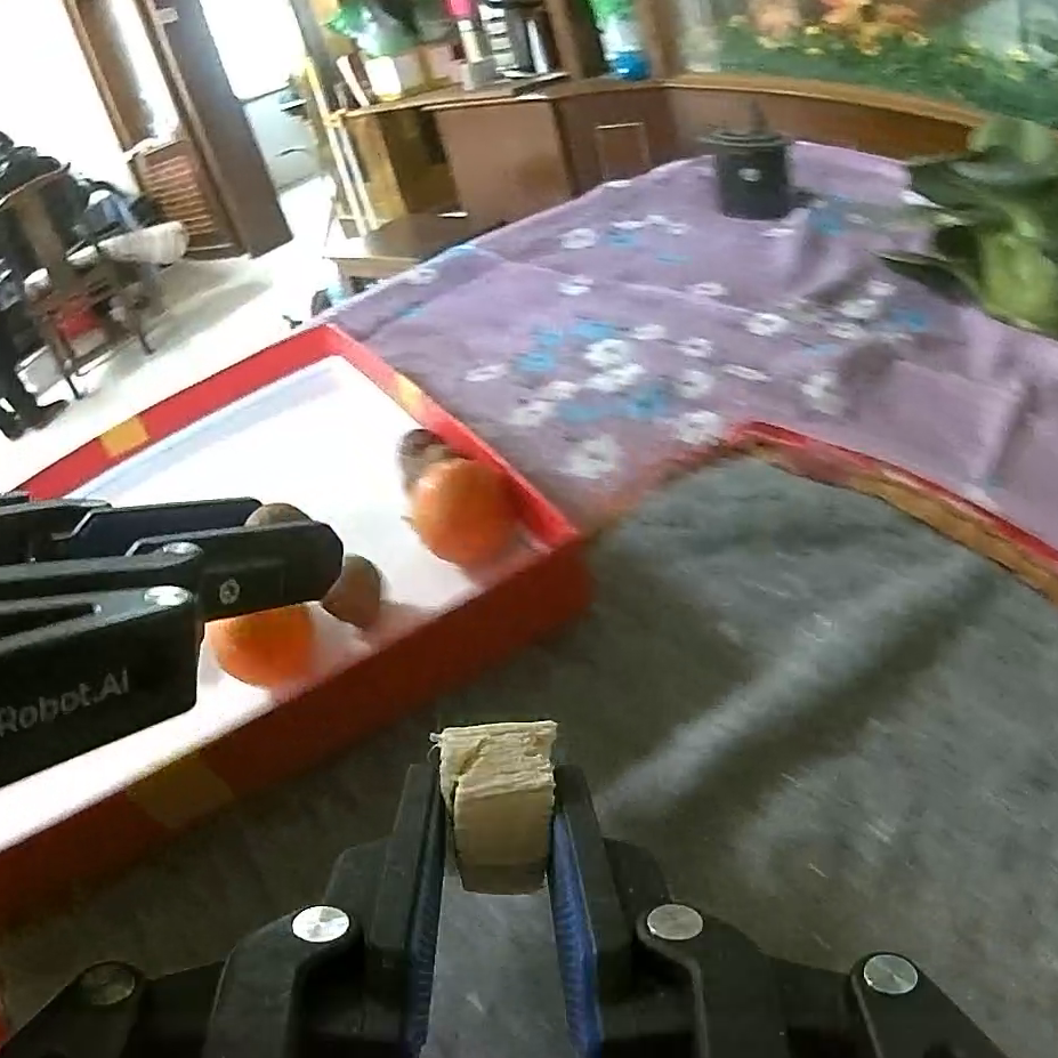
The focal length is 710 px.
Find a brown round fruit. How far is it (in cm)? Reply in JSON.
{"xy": [356, 599], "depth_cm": 22.3}
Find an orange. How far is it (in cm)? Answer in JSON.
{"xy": [463, 517], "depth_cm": 22.3}
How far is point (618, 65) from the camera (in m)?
1.142
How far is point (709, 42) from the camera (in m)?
1.023
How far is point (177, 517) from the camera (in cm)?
15.7
